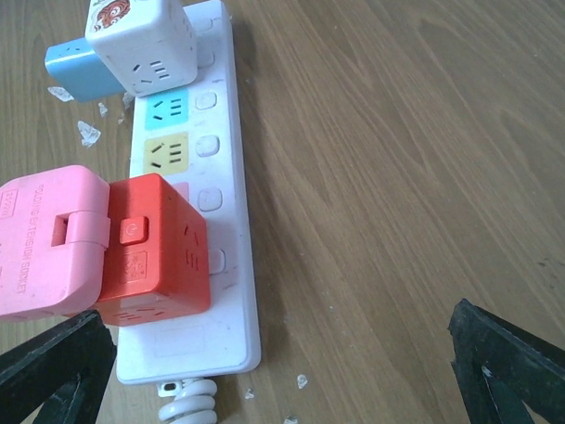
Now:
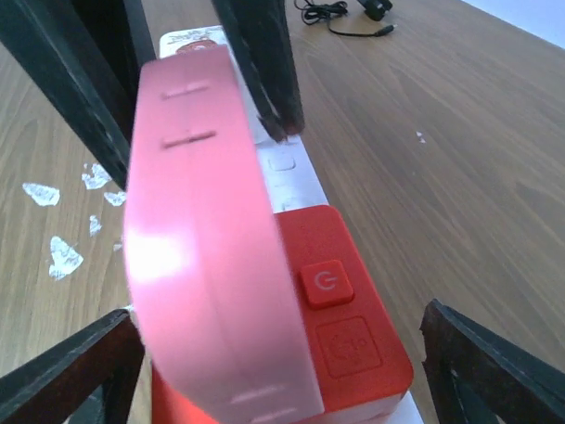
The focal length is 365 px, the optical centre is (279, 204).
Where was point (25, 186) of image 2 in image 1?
[49, 89]
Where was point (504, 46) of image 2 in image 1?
out of view
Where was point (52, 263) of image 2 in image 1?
[82, 138]
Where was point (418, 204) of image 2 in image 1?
[335, 53]
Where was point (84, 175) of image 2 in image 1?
hidden
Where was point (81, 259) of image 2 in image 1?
[99, 132]
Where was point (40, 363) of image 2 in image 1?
on the gripper
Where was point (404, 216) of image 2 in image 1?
[321, 65]
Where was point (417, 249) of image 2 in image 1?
[326, 89]
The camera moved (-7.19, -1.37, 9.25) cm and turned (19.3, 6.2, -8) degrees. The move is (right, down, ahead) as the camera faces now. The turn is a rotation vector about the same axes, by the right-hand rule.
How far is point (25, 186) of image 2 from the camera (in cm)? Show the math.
Same point in image 1: (49, 89)
Lens distortion: small
Corrected for the turn = (49, 89) rotated by (-19.3, -6.2, 8) degrees = (17, 178)
Disparity in x = 17 - 25 = -8 px, too small to triangulate
Estimated depth ≈ 25.6 cm
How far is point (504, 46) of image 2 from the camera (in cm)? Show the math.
Same point in image 1: out of view, so can't triangulate
Estimated depth ≈ 42.4 cm
